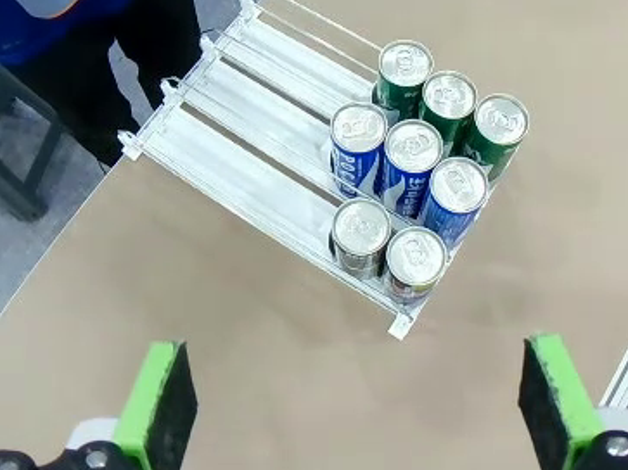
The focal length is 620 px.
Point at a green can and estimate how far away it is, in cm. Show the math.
Pixel: (447, 107)
Edges: (423, 98), (468, 123)
Size in pixels = √((468 − 423)² + (123 − 98)²) = 51 px
Physical size ≈ 4.8 cm
Depth = focal length × physical size ÷ size in pixels = 620 × 4.8 ÷ 51 = 58.4 cm
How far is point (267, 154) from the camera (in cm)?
69.1
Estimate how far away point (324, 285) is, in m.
0.641
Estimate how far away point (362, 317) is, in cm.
62.9
